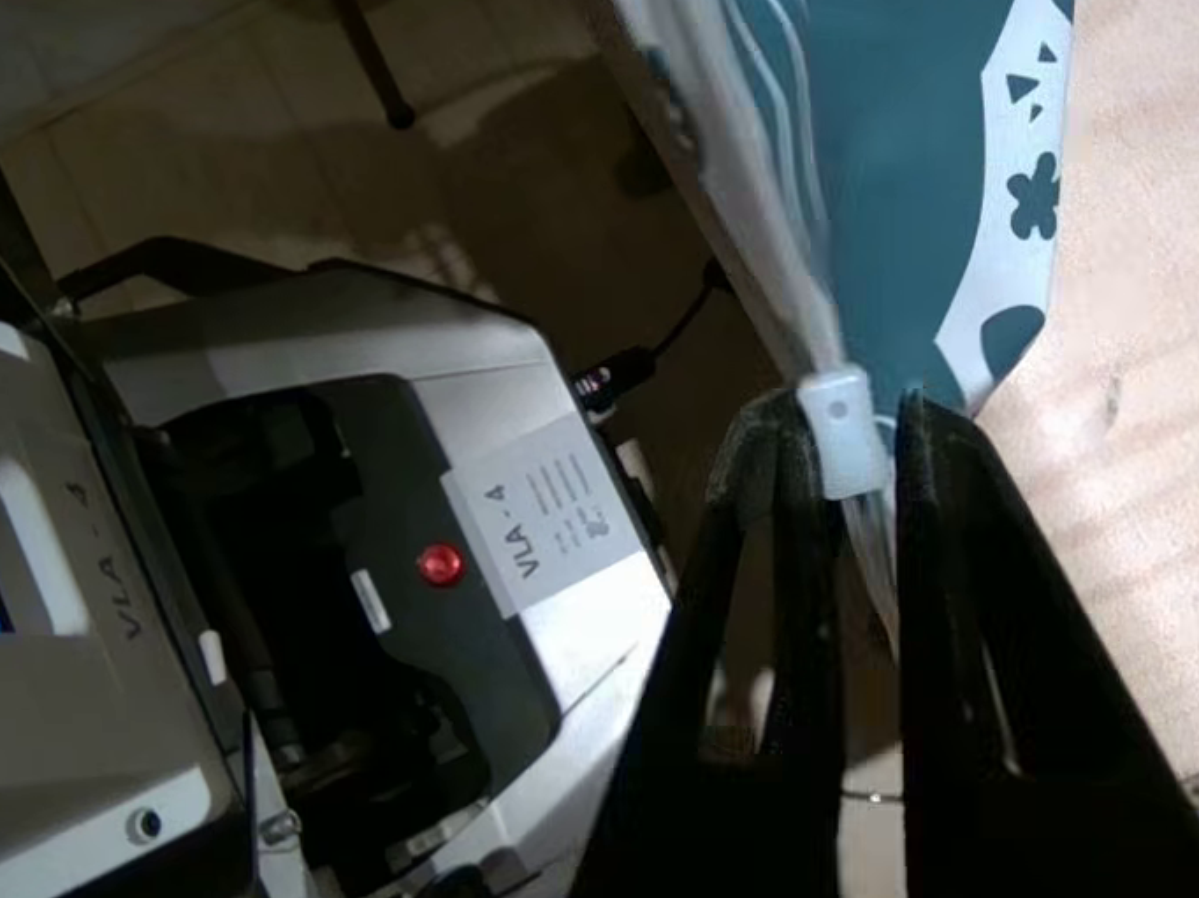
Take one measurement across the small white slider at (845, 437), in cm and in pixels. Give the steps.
Real size ≈ 1.3 cm
Opposite edges: (826, 371), (862, 494)
Size in pixels = √((862 − 826)² + (494 − 371)²) = 128 px
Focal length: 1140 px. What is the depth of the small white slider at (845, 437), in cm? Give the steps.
Distance = focal length × real size / size in pixels = 1140 × 1.3 / 128 = 11.6 cm
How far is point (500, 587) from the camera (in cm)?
72.0
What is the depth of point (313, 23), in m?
1.050
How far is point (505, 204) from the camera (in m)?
1.025
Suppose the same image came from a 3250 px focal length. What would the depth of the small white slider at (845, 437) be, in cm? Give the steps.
Distance = focal length × real size / size in pixels = 3250 × 1.3 / 128 = 33.0 cm
